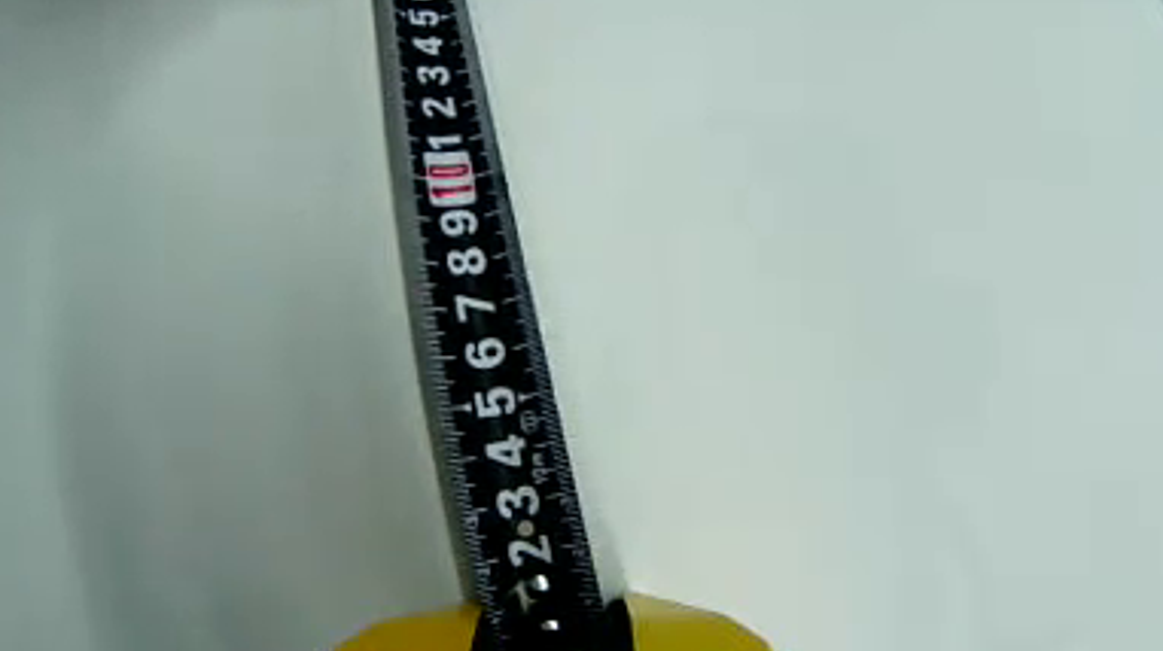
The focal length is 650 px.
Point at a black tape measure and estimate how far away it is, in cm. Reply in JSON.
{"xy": [494, 412], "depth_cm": 12.4}
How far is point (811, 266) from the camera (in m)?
0.148
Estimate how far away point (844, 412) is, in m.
0.138
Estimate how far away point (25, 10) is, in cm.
17.6
